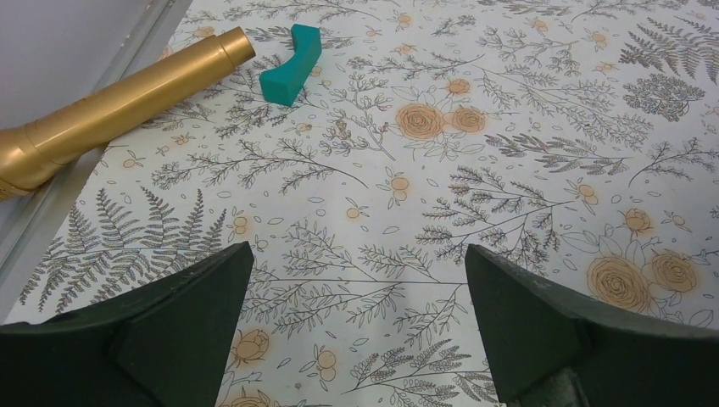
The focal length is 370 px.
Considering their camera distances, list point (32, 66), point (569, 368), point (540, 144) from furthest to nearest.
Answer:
point (32, 66)
point (540, 144)
point (569, 368)

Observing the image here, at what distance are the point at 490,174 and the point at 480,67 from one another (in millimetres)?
121

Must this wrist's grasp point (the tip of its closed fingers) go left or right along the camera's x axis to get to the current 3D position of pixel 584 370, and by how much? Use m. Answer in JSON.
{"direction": "right", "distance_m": 0.045}

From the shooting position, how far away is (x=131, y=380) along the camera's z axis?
0.241ft

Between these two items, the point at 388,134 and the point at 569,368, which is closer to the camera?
the point at 569,368

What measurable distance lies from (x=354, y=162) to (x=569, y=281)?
168 millimetres

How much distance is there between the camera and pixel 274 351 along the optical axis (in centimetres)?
21.1

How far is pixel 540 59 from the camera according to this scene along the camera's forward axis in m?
0.342

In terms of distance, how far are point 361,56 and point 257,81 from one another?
9.9 cm

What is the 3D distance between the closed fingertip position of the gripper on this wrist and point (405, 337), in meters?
0.093

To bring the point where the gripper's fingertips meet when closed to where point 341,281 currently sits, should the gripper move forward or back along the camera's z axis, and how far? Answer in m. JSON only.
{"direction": "forward", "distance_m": 0.083}

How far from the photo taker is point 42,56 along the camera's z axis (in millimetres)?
318

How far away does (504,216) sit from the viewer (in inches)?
10.14

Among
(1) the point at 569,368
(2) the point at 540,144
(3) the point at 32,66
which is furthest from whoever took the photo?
(3) the point at 32,66

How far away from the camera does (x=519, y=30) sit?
1.194 feet

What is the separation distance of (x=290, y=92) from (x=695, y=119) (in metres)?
0.342

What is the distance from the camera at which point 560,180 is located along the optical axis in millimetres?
274

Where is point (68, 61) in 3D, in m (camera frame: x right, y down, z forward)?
(-0.279, -0.139, 0.343)

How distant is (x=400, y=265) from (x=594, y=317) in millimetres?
165

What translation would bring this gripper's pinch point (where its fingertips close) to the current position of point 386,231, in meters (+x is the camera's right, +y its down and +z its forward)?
(0.019, -0.003, 0.102)

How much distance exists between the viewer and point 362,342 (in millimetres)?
214

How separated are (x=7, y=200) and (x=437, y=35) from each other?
0.397 meters

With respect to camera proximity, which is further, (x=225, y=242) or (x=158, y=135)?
(x=158, y=135)

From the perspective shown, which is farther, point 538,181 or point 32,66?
point 32,66

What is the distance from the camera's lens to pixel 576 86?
12.76 inches

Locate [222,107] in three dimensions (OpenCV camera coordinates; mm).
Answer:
(-117, -85, 307)

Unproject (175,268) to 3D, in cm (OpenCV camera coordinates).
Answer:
(-12.1, 4.0, 23.6)
